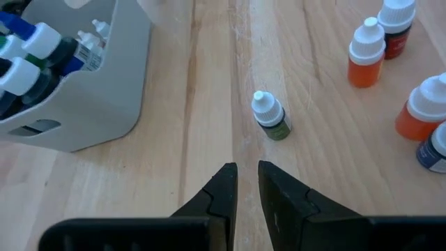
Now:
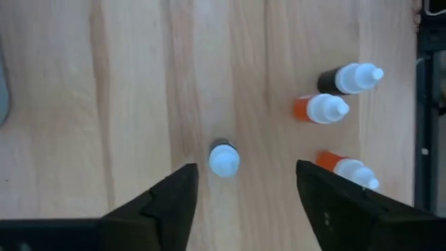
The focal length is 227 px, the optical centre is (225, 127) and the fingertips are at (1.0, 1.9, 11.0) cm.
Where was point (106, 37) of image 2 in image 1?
[196, 68]
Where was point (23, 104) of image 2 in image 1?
[144, 114]
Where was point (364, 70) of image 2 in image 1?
out of view
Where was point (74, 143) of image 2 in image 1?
[164, 136]
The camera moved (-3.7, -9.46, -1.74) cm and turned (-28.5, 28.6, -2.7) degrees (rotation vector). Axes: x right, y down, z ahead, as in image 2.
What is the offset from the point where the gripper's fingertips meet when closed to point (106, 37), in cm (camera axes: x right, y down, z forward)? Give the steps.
In image 1: (196, 68)
Lens distortion: small
With the camera's turn undone = (196, 68) rotated by (28.5, -28.6, 2.7) degrees = (24, -139)
Disparity in y = -139 - 37 = -176 px
Pixels from centre = -139 - 127 = -266 px
Depth = (focal length * move down - pixels from centre * move ahead) / disparity = (227 * (-9.46) - (-266) * (-1.74)) / (-176) = (-2147.42 - 462.84) / (-176) = -2610.26 / (-176) = 14.8 cm
Right of the camera = (x - centre x) * depth / focal length = (106 - 225) * 14.8 / 227 = -7.8 cm
Down from the camera = (y - centre y) * depth / focal length = (37 - 127) * 14.8 / 227 = -5.9 cm
Offset = (right, down, depth) - fingertips = (-7.8, -5.9, 14.8) - (1.0, 1.9, 11.0) = (-8.8, -7.8, 3.8) cm
Would closing now pinch that exact spot? no
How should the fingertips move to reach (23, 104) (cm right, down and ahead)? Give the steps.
In image 1: (144, 114)
Lens distortion: small
With the camera's turn undone = (144, 114) rotated by (28.5, -28.6, 2.7) degrees = (-75, -69)
Disparity in y = -69 - 104 = -173 px
Pixels from centre = -69 - 127 = -196 px
Depth = (focal length * move down - pixels from centre * move ahead) / disparity = (227 * (-9.46) - (-196) * (-1.74)) / (-173) = (-2147.42 - 341.04) / (-173) = -2488.46 / (-173) = 14.4 cm
Right of the camera: about -13.0 cm
Down from the camera: about -1.5 cm
Offset = (right, down, depth) - fingertips = (-13.0, -1.5, 14.4) - (1.0, 1.9, 11.0) = (-14.0, -3.4, 3.4) cm
Would closing now pinch that exact spot? no
